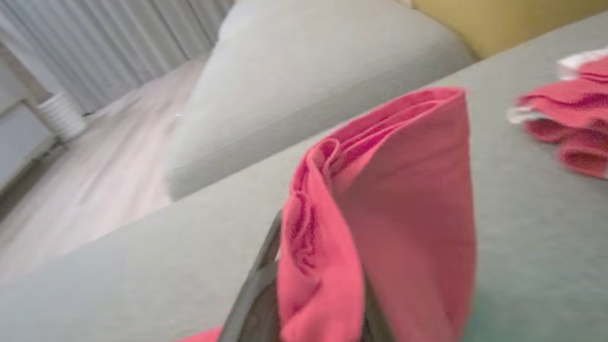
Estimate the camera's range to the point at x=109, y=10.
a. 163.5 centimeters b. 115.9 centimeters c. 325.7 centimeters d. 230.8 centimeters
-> c
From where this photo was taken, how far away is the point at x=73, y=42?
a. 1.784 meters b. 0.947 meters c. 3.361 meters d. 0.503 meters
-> c
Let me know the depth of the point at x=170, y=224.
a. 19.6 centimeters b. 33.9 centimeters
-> b
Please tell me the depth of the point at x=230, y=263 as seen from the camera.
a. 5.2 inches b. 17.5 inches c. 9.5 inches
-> c
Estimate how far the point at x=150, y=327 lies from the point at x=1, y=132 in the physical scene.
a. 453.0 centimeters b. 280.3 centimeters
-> b
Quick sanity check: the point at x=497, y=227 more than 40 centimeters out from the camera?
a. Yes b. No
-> b
